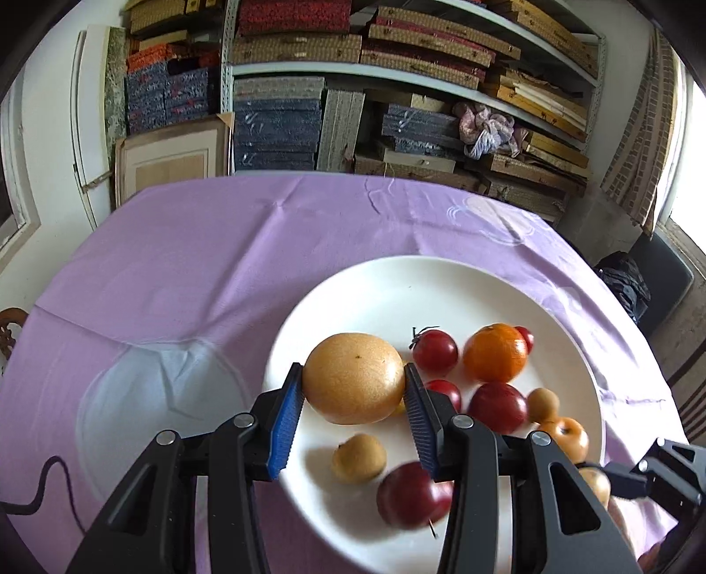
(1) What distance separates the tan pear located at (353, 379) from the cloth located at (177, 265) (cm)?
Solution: Approx. 26.1 centimeters.
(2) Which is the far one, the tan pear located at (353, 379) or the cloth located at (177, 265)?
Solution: The cloth.
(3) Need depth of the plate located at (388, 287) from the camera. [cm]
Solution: Approx. 23.2 centimeters.
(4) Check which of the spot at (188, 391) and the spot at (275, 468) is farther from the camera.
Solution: The spot at (188, 391).
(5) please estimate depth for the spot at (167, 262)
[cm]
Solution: Approx. 25.9 centimeters.
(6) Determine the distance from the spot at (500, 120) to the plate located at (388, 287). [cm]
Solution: Approx. 128.6 centimeters.
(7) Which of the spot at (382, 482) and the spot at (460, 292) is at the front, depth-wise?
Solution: The spot at (382, 482).
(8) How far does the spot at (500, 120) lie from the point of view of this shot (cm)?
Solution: Approx. 94.0 centimeters.
